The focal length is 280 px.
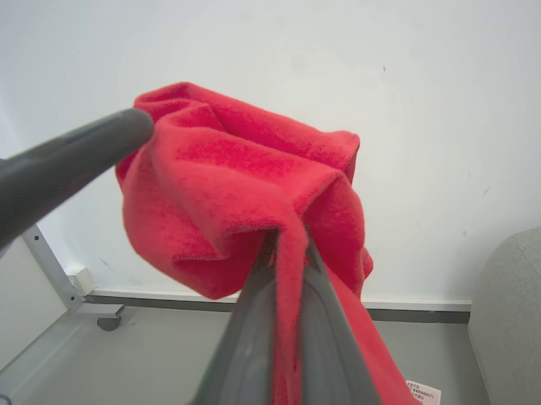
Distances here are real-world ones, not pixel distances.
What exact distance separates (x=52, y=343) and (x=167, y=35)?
90.2cm

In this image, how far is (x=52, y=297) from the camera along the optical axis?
828 millimetres

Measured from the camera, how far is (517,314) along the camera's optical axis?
31.0 centimetres

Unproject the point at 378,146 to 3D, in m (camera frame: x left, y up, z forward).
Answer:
(-0.206, 0.107, 0.516)

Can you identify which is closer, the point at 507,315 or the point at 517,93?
the point at 507,315

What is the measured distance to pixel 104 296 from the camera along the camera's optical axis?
92.8 centimetres

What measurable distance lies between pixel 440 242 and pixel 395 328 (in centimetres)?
26.0

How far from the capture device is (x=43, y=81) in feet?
2.312

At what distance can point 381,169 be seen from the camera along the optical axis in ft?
1.736

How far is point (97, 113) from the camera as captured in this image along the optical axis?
690 millimetres

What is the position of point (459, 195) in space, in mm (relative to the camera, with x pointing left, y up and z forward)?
(-365, 15, 499)

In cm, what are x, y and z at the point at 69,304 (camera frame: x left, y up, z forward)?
(60.3, -30.7, 85.5)

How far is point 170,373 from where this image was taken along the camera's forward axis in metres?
0.678

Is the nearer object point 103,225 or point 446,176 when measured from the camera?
point 446,176

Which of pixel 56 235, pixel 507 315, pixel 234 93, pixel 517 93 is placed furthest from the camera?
pixel 56 235

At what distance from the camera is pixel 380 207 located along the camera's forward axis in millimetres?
558

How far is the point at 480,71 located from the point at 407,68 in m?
0.115

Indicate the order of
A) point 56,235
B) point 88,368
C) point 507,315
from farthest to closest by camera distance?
point 56,235 → point 88,368 → point 507,315

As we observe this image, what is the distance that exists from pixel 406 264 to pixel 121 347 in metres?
0.806

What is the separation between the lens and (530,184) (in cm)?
45.1

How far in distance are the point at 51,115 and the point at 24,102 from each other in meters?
0.083

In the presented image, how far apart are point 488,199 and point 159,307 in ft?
3.092
